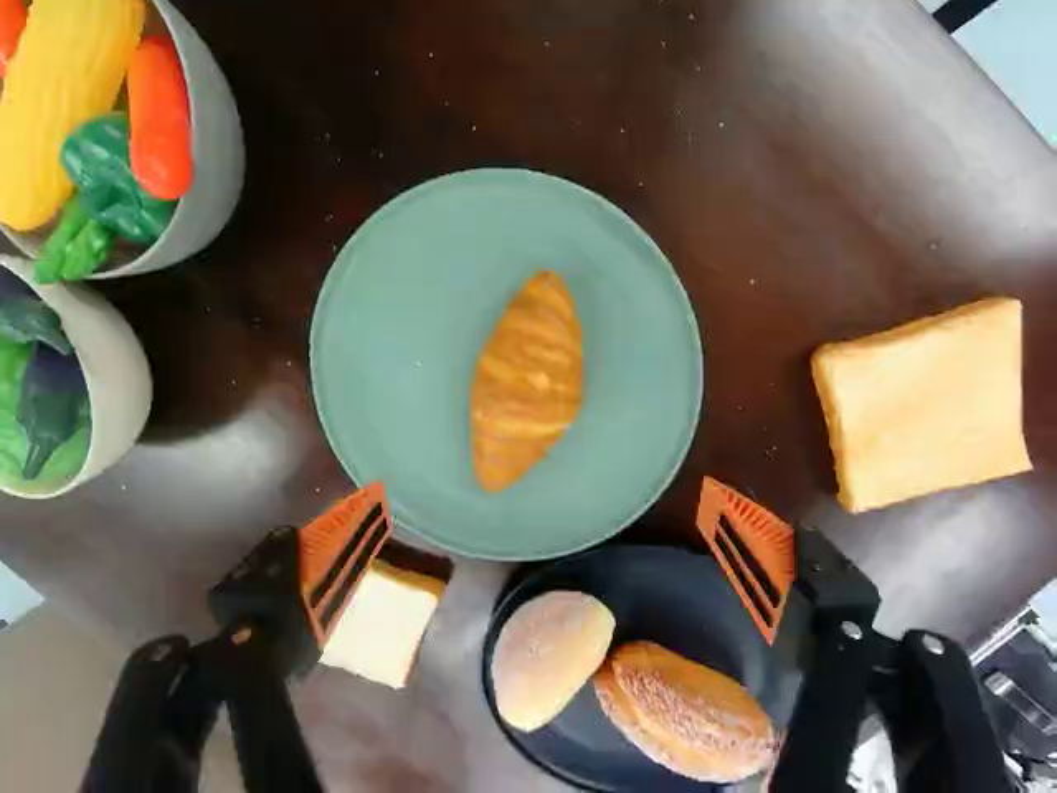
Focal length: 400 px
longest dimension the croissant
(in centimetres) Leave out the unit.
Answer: 11.9
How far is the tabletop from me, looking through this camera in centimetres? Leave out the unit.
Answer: 21.8
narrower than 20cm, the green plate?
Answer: No.
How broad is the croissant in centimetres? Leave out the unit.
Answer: 6.6
